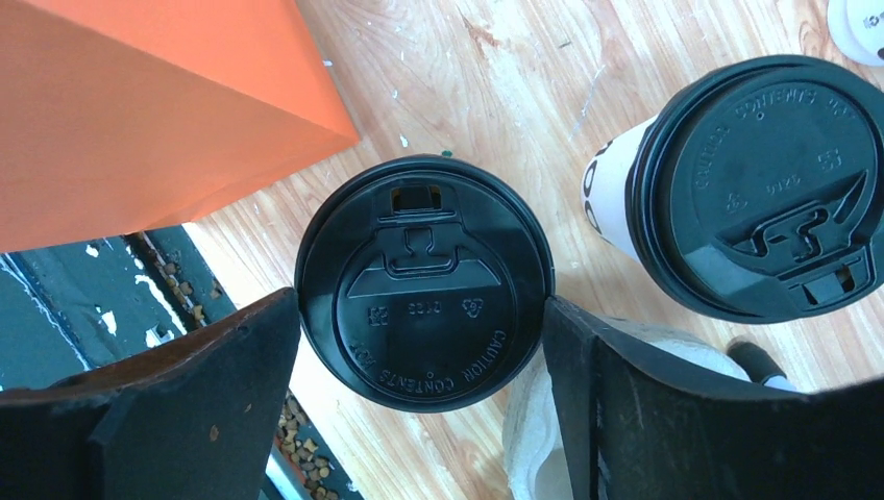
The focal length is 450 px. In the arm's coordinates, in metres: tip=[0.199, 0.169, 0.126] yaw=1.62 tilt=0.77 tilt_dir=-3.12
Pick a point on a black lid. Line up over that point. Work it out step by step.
Black lid: pixel (424, 270)
Where the gripper would land: (419, 301)
Offset right in the picture ≈ 0.003 m
Offset up in the picture ≈ 0.012 m
Picture right, in the arm's axes = (cos(yaw), sin(yaw)) = (cos(1.62), sin(1.62)) = (-0.049, 0.999)
Picture up, in the arm's axes = (-sin(yaw), cos(yaw)) = (-0.999, -0.049)
Move = offset right * picture right + offset up * picture up = 0.003 * (-0.049, 0.999) + 0.012 * (-0.999, -0.049) = (-0.012, 0.002) m
New position = tip + move = (0.199, 0.169) + (-0.012, 0.002) = (0.187, 0.171) m
Distance to move = sqrt((-0.012)^2 + 0.002^2) = 0.012 m
Lined up before moving (within 0.02 m)? 0.012 < 0.02, so yes
